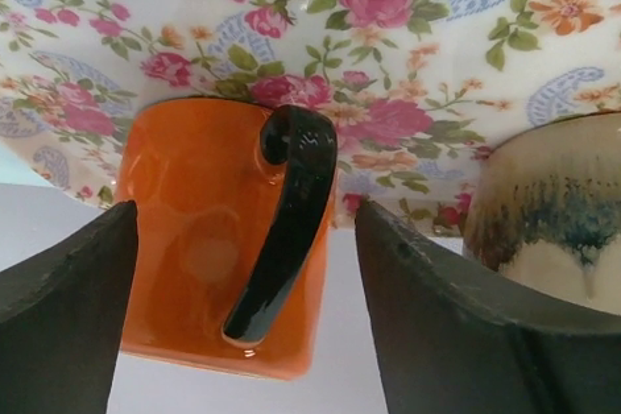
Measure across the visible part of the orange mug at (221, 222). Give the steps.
Real size ≈ 8.6 cm
Endpoints: (205, 367), (235, 101)
Apparent size = √((235 − 205)² + (367 − 101)²) = 268 px
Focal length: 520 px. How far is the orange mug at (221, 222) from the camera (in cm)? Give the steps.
Distance from the camera = focal length × real size ÷ apparent size = 520 × 8.6 ÷ 268 = 16.7 cm
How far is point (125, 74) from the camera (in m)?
0.178
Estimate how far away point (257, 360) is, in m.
0.156
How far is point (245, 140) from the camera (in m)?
0.172
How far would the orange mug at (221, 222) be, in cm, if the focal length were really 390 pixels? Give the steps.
Distance from the camera = focal length × real size ÷ apparent size = 390 × 8.6 ÷ 268 = 12.5 cm
